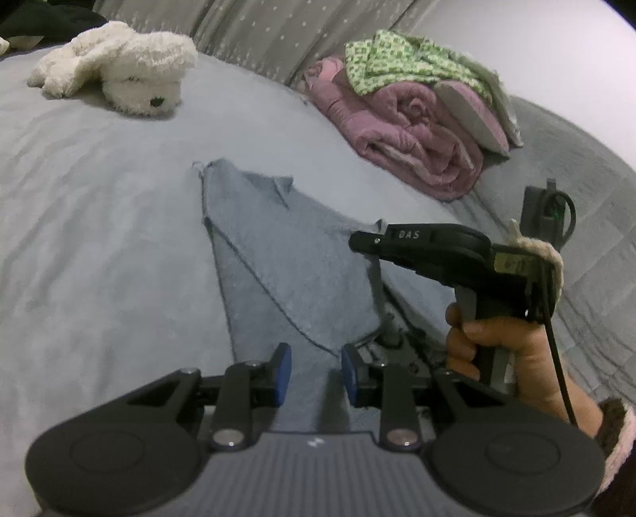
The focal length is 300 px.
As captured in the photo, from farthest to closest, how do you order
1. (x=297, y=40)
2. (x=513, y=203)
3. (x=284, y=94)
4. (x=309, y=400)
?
(x=297, y=40), (x=284, y=94), (x=513, y=203), (x=309, y=400)

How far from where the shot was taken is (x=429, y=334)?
292 mm

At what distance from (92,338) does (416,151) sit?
0.915 metres

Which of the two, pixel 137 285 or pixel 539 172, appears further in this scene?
pixel 539 172

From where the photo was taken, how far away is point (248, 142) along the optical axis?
0.395 m

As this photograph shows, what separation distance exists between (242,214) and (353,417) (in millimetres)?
184

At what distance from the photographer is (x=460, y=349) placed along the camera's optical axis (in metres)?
0.197

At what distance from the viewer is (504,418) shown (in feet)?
0.194

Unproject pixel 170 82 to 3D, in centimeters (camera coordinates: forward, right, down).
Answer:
(28.2, -18.4, -25.1)

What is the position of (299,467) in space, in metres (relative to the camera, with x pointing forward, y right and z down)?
(0.052, -0.003, 0.038)

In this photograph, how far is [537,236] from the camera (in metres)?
0.163

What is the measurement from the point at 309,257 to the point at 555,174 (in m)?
1.015

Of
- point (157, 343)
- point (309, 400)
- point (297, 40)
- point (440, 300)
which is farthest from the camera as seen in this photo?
point (297, 40)

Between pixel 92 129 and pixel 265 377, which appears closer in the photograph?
pixel 265 377

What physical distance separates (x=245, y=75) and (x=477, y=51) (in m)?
1.470

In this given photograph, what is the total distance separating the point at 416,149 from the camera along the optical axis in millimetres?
802

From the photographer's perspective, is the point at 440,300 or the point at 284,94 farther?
the point at 284,94

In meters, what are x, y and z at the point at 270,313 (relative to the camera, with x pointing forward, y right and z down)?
(0.189, -0.029, 0.021)

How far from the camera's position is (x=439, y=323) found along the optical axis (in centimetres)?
32.6

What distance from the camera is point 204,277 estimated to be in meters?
0.177

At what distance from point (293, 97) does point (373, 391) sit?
115.6 cm

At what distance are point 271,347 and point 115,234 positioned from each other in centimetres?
12.0

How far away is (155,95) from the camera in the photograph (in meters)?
0.278
